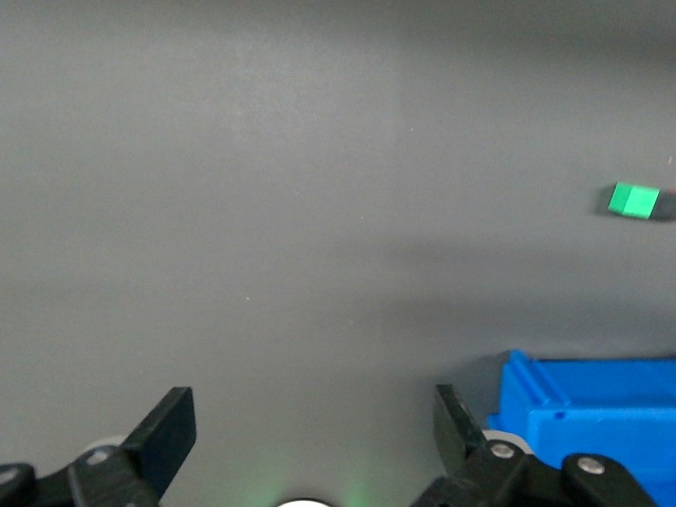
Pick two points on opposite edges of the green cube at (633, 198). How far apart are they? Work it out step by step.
Actual size ≈ 3.9 cm
Edges: (631, 216), (636, 185)
Size in the image = √((636 − 631)² + (216 − 185)²) = 31 px
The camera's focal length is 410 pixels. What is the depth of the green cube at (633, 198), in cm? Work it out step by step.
Depth = focal length × actual size / size in the image = 410 × 3.9 / 31 = 51.6 cm
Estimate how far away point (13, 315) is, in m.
0.65
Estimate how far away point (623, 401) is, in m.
0.50
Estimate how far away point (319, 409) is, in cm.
67.0
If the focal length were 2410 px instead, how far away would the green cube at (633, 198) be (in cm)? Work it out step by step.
Depth = focal length × actual size / size in the image = 2410 × 3.9 / 31 = 303.2 cm
